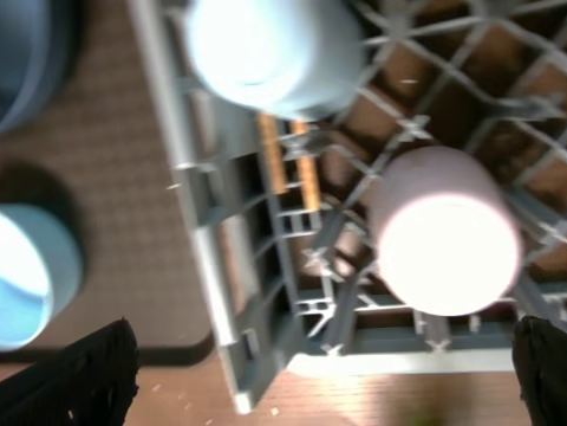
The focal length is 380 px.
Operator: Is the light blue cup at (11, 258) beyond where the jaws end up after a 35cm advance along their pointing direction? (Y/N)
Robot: N.
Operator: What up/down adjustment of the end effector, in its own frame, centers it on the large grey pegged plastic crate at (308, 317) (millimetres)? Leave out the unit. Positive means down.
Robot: 123
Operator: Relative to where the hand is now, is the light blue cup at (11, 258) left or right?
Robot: left
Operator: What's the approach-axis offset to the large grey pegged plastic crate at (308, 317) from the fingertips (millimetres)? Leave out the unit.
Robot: 159
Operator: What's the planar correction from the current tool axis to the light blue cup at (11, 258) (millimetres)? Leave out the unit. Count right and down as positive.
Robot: [-280, 112]
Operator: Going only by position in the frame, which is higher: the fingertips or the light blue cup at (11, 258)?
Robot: The light blue cup at (11, 258).
